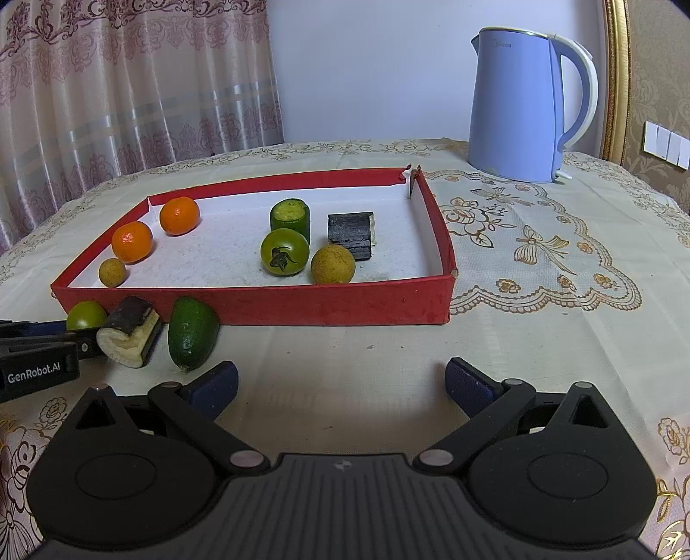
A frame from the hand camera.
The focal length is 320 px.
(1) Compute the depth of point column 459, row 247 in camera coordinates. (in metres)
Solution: About 0.253 m.
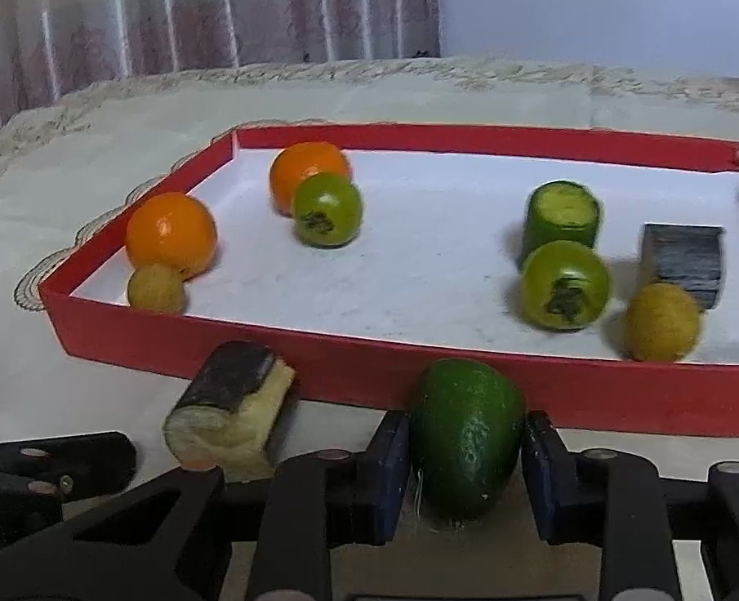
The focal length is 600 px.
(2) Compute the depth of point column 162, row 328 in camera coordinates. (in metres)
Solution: About 0.206 m.
